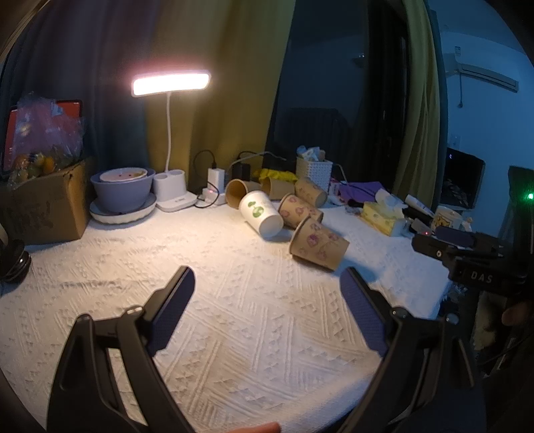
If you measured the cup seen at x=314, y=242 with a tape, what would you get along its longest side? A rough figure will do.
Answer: ~85 millimetres
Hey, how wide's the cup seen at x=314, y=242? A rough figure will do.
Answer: ~58 millimetres
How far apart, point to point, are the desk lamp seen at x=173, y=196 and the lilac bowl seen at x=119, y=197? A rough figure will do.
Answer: ~156 millimetres
